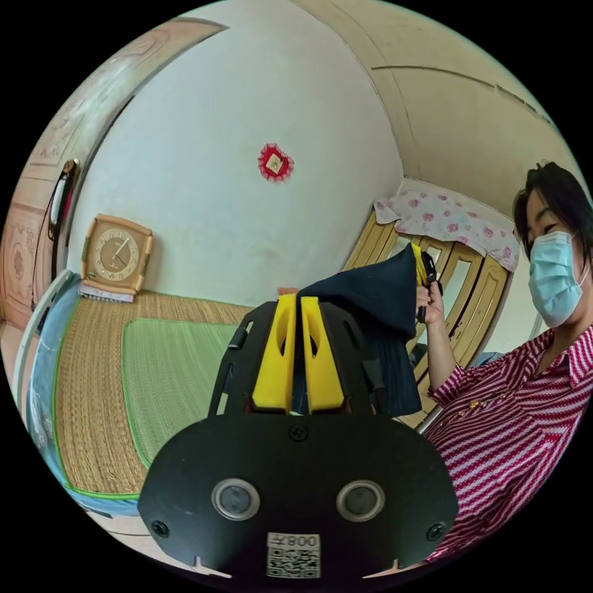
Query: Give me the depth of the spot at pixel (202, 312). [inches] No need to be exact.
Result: 41 in
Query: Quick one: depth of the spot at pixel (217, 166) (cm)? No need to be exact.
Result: 77 cm
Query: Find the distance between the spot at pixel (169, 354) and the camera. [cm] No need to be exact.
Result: 62 cm
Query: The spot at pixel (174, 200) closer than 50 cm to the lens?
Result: No
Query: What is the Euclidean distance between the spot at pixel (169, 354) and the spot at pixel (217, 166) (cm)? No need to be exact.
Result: 104 cm
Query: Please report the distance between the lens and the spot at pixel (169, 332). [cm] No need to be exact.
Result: 72 cm
